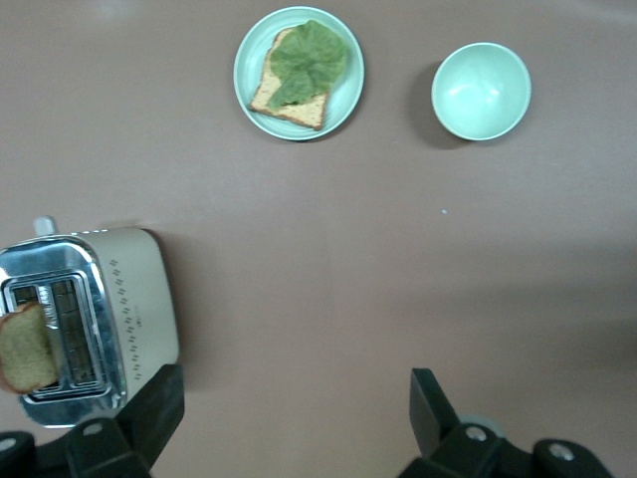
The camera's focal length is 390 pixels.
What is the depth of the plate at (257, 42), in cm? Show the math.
Real span: about 20.1 cm
Edge pixels: (234, 74), (363, 74)
Span in the image = 363 - 234 = 129 px
Distance = focal length * real span / span in the image = 390 * 20.1 / 129 = 60.8 cm
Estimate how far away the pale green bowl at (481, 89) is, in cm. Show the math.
Real span: about 13.7 cm
Edge pixels: (432, 91), (530, 91)
Span in the image = 530 - 432 = 98 px
Distance = focal length * real span / span in the image = 390 * 13.7 / 98 = 54.5 cm
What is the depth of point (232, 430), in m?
0.68
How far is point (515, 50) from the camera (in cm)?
58.5
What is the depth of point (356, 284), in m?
0.64
